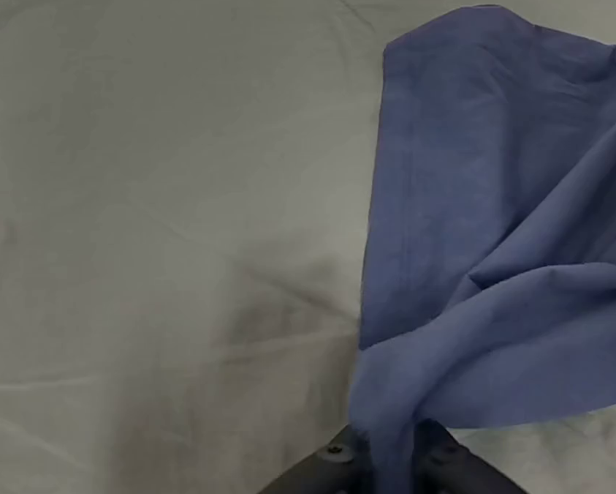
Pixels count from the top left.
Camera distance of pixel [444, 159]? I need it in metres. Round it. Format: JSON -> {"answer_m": 0.22}
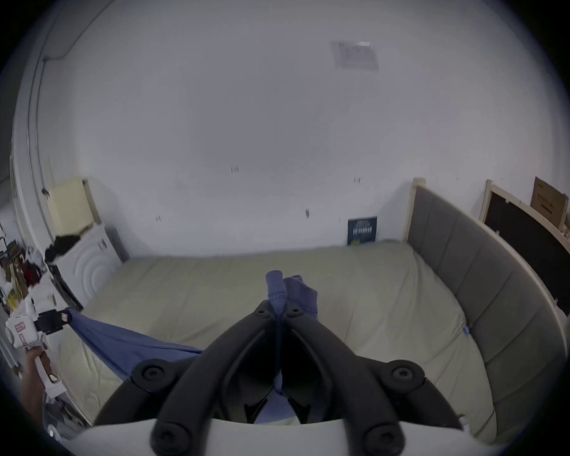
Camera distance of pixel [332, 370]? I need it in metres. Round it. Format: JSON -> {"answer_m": 0.05}
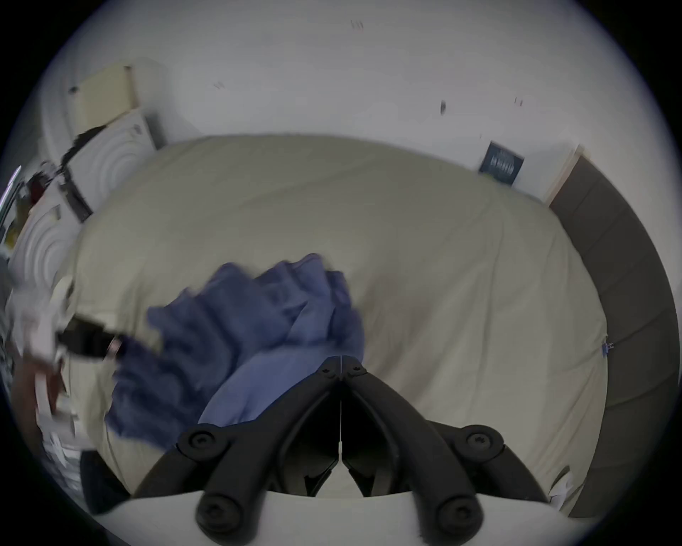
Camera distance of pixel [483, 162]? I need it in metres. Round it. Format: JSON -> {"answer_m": 0.59}
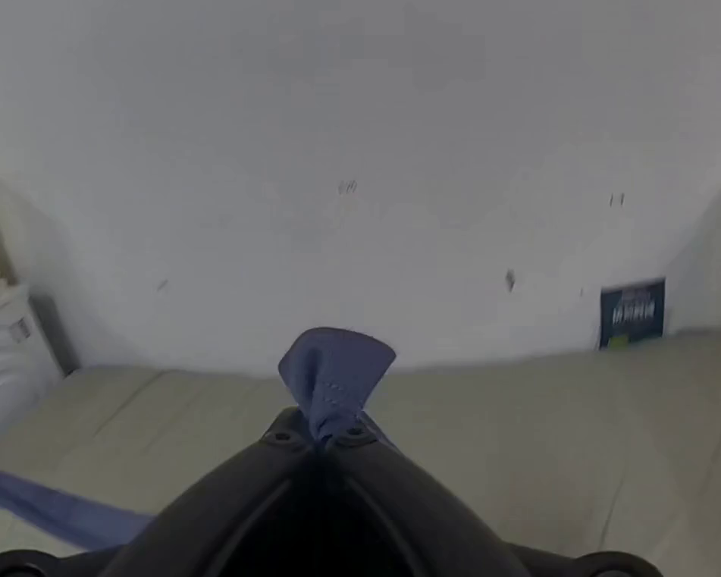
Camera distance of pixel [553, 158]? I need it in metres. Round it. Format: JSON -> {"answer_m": 0.85}
